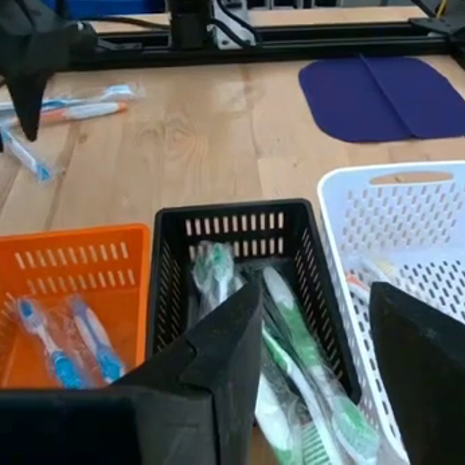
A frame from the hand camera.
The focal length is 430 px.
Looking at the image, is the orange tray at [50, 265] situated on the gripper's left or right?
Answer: left
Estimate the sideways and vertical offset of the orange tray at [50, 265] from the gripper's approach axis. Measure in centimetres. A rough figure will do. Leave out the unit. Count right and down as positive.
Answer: [-16, 8]
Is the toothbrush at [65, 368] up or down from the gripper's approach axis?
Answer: down
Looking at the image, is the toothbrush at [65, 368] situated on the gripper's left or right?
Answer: left
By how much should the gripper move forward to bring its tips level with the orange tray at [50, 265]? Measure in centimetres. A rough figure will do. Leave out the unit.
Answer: 17
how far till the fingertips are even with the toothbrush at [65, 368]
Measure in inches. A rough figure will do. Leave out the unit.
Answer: 4
